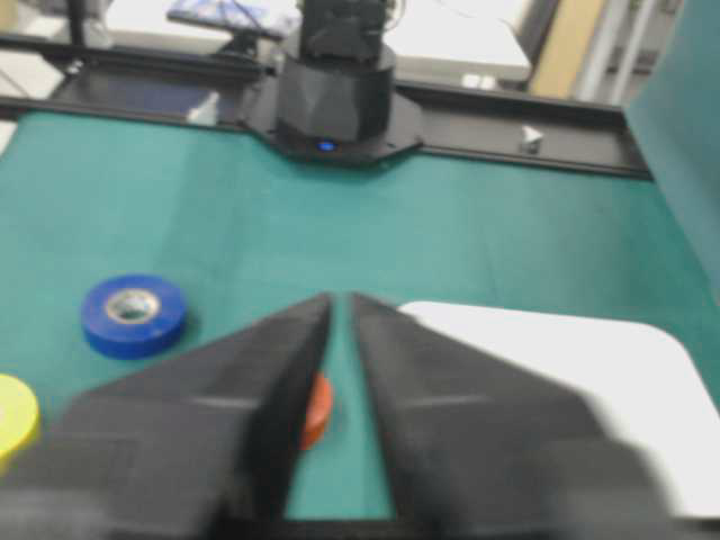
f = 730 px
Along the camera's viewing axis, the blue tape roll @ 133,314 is 53.3 centimeters out.
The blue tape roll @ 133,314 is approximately 7.0 centimeters in width.
